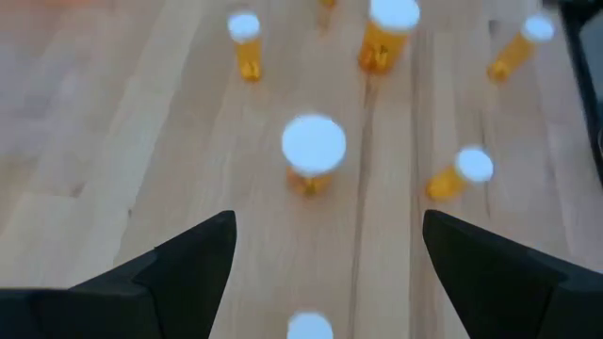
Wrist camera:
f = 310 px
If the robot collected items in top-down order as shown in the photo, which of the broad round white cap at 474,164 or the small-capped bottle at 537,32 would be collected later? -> the broad round white cap
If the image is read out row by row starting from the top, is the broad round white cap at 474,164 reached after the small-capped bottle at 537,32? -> yes
